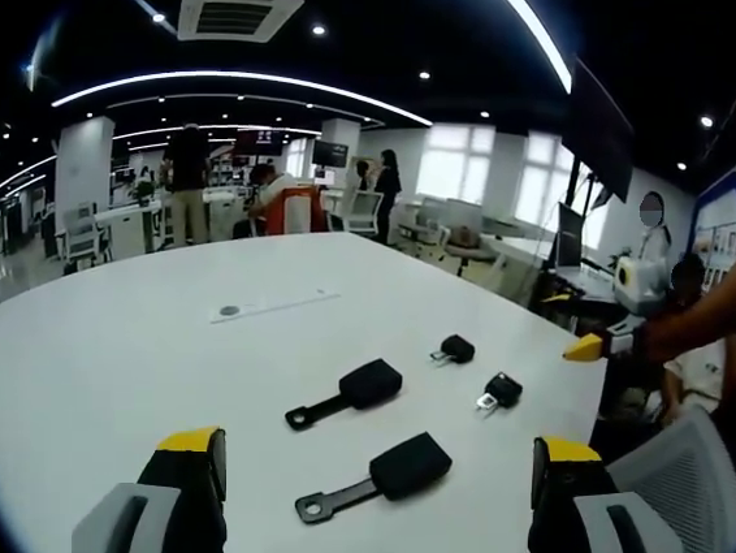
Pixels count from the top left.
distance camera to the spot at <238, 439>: 234mm
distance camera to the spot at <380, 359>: 366mm
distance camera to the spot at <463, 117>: 4565mm
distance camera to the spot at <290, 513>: 167mm
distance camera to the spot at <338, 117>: 5820mm
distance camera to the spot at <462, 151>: 4852mm
